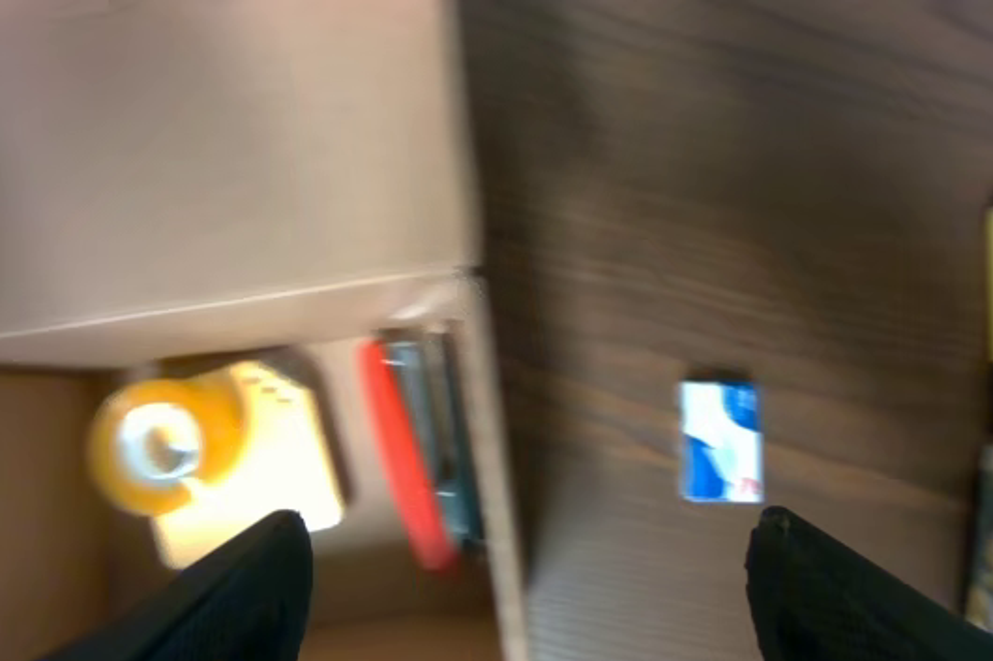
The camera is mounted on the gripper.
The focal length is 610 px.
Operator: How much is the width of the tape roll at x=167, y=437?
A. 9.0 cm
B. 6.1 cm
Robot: B. 6.1 cm
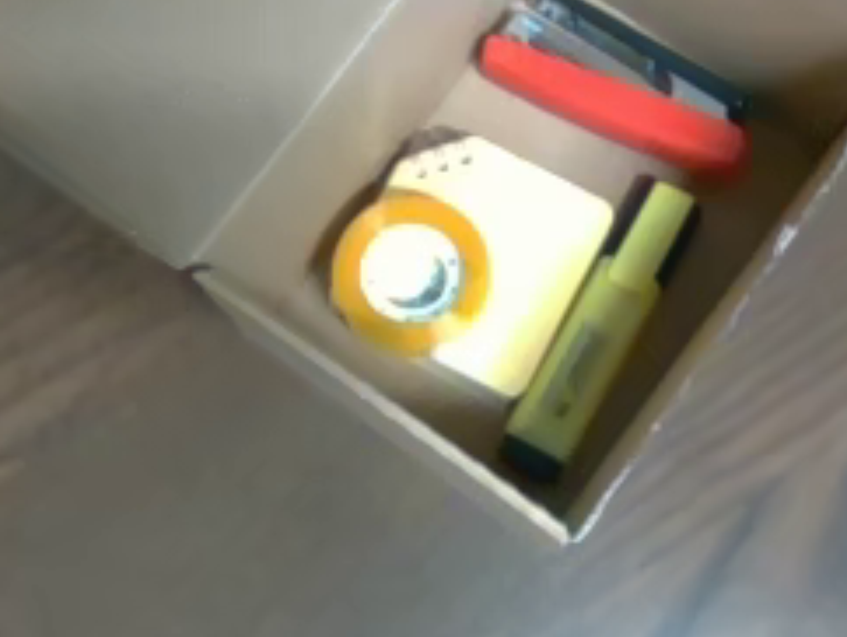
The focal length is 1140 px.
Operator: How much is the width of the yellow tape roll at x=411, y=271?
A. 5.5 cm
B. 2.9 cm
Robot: A. 5.5 cm
